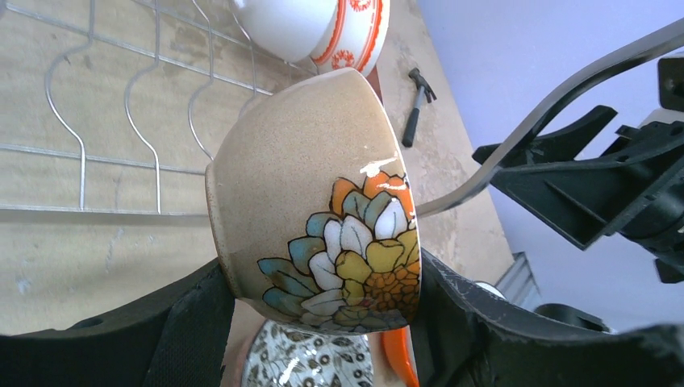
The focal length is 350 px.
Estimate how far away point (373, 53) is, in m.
0.31
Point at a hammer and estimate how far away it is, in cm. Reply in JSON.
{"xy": [423, 88], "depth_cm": 59.9}
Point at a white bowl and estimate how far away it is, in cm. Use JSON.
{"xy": [285, 24], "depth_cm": 26.8}
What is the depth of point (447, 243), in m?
0.53
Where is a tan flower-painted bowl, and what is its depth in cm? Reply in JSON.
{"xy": [312, 213], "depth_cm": 10.1}
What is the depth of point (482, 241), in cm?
61.9
